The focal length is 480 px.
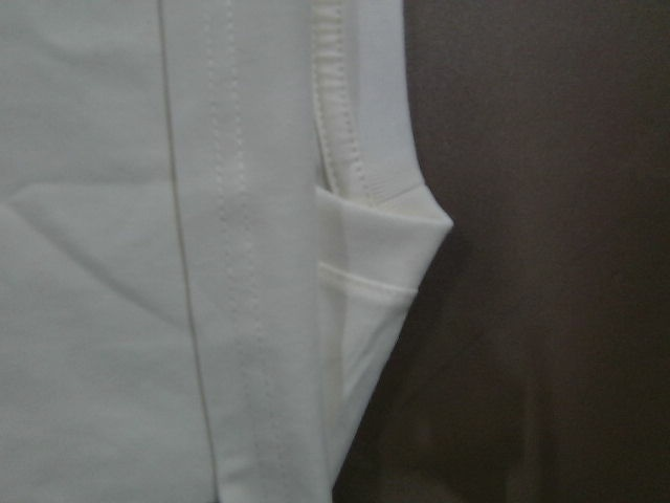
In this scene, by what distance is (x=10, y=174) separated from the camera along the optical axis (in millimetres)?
131

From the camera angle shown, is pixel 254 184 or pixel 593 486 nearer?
pixel 254 184

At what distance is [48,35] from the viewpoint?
131 mm

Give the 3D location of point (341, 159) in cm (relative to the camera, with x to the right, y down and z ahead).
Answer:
(0.2, -2.6, 14.0)

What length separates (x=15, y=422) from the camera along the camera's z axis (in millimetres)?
132

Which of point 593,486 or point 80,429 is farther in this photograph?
point 593,486

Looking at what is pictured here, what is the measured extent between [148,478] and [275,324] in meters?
0.057

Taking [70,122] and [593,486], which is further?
[593,486]

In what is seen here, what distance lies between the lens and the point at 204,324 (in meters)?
0.136

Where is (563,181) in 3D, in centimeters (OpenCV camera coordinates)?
(7.1, -2.1, 15.2)

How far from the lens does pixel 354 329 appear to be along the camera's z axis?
0.143 m

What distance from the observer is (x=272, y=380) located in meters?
0.137

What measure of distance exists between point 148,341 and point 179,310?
0.012m

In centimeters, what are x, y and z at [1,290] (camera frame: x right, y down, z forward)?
(-9.1, 1.1, 13.1)

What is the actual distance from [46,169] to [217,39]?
0.059 m

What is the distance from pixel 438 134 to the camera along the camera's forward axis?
0.480 ft

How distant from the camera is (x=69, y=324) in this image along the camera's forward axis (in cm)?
13.4

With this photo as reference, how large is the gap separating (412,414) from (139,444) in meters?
0.080

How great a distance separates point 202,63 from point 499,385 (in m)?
0.129

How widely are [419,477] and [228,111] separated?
4.81 inches

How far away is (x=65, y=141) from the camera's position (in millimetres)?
132
